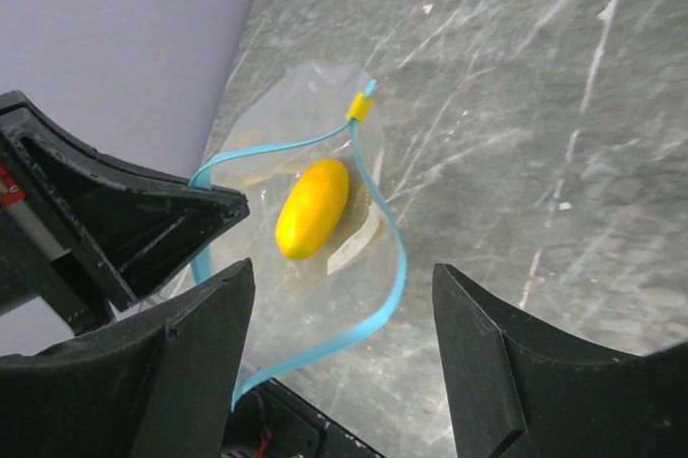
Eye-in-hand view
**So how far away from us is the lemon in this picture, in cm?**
roughly 40.6 centimetres

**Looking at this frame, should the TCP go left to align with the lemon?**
yes

